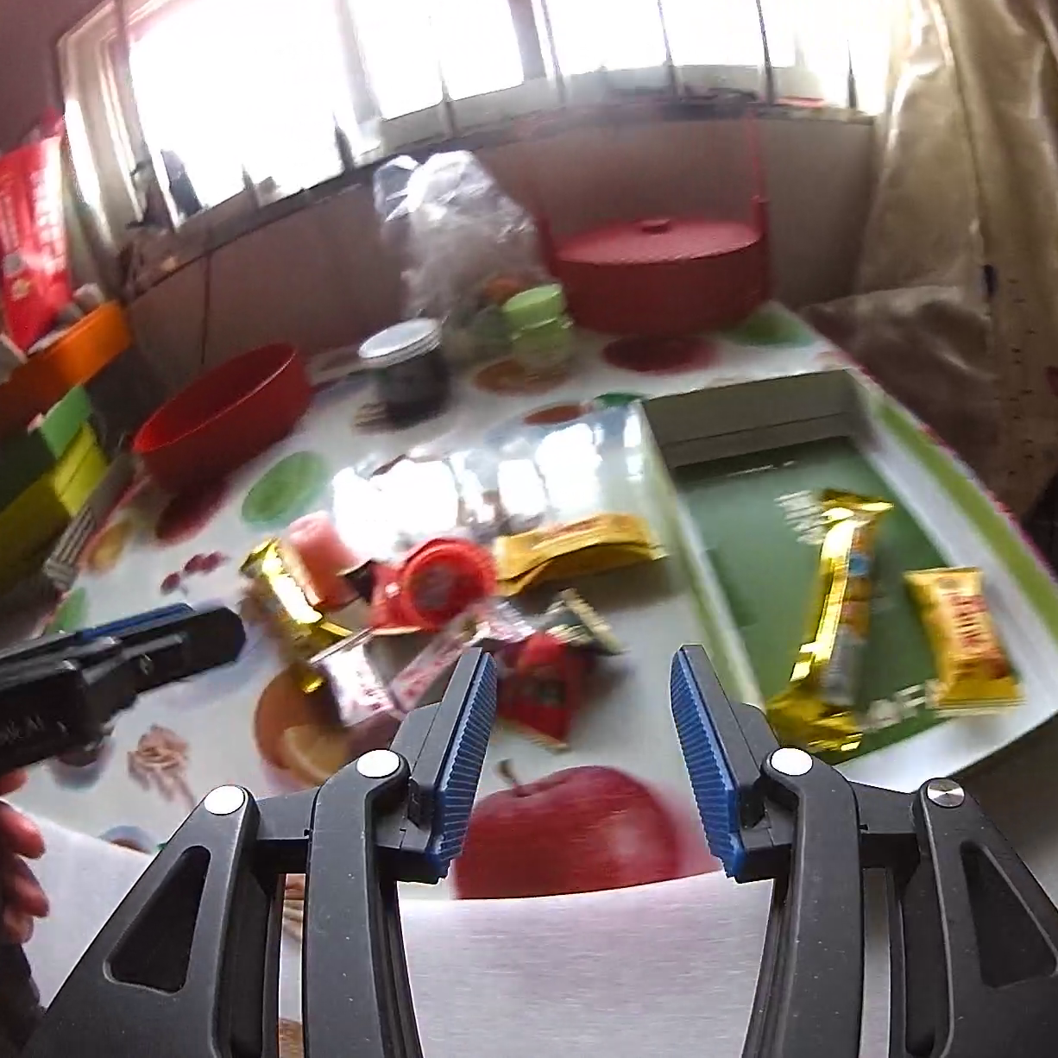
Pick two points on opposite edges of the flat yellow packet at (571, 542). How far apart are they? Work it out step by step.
Real size ~ 2.7 cm
Opposite edges: (566, 522), (579, 575)
Apparent size = sqrt((579 - 566)**2 + (575 - 522)**2) = 55 px
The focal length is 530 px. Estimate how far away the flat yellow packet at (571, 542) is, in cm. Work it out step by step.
Distance from the camera = focal length * real size / apparent size = 530 * 2.7 / 55 = 26.0 cm
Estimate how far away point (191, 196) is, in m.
0.482
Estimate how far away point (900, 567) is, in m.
0.221
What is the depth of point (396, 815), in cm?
6.9
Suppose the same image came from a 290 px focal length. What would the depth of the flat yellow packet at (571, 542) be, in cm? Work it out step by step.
Distance from the camera = focal length * real size / apparent size = 290 * 2.7 / 55 = 14.2 cm
